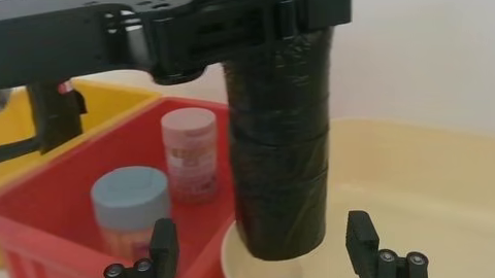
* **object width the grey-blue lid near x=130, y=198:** 47 mm
